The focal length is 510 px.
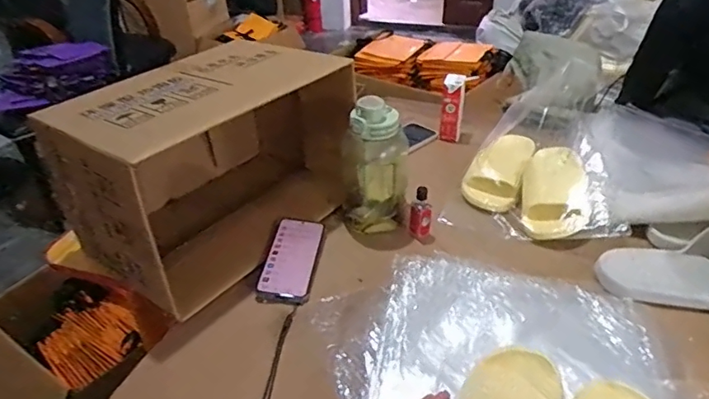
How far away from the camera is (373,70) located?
255.5 cm

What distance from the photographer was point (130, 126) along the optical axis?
665 mm

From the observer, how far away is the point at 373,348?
25.76 inches

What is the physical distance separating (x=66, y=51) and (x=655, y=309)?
2004mm

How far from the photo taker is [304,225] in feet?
2.81

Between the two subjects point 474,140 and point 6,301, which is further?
point 6,301

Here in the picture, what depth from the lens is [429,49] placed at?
2578 mm

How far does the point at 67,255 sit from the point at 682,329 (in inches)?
37.16

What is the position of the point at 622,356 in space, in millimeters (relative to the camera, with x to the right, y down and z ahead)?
(326, 191, 627)

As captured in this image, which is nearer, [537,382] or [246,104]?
[537,382]

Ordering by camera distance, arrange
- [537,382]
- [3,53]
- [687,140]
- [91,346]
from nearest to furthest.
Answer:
1. [537,382]
2. [687,140]
3. [91,346]
4. [3,53]

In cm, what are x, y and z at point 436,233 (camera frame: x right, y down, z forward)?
(14.2, 5.9, 88.8)

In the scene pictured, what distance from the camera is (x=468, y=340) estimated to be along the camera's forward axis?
0.65m

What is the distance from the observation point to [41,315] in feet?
4.50

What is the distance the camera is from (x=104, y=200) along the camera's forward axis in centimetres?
66.0

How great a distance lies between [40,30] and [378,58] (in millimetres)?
1477

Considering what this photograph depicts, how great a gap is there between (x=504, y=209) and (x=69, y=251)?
74.9 cm

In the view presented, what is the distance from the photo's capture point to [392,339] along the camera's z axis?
2.137 ft

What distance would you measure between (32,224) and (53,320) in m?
0.87

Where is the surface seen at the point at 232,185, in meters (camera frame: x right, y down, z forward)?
(-0.244, -0.027, 1.027)

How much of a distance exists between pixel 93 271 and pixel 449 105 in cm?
75.1

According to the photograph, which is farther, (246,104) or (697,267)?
(697,267)

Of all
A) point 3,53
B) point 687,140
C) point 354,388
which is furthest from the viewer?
point 3,53
